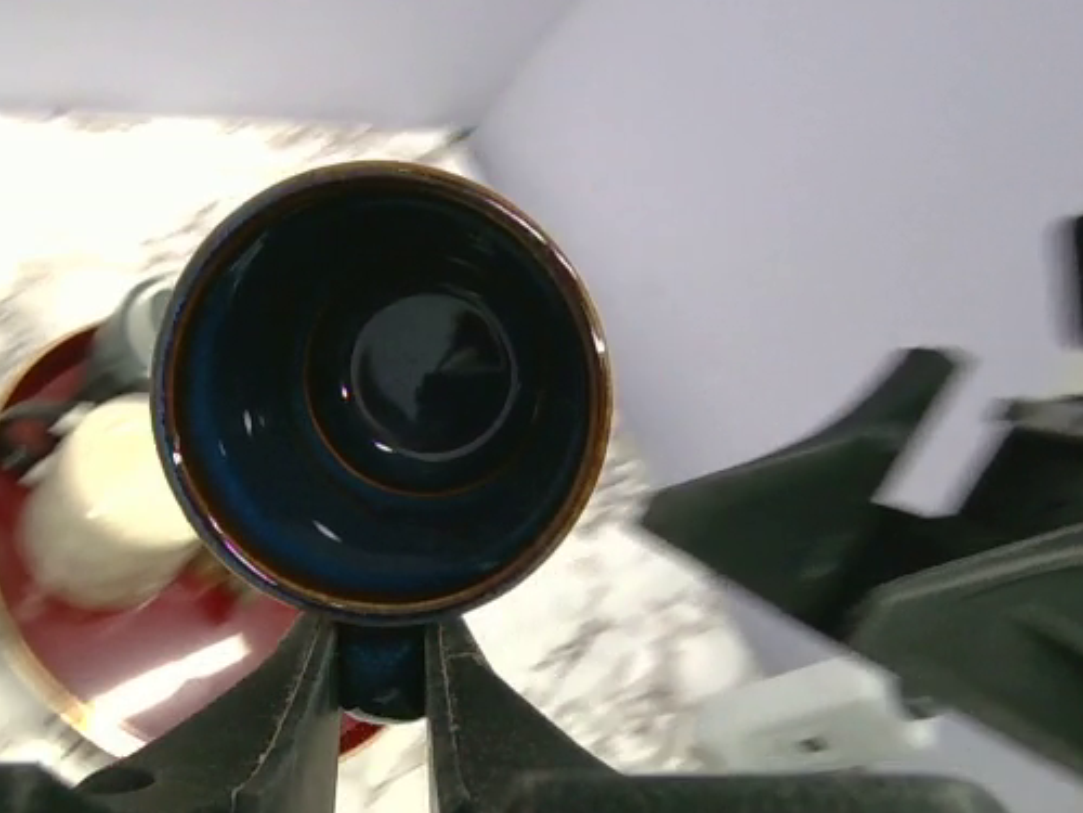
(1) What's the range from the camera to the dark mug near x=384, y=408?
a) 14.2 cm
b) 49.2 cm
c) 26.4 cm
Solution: a
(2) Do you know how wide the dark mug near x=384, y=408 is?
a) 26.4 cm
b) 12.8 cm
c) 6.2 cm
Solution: c
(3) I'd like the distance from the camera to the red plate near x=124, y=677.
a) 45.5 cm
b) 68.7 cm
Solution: a
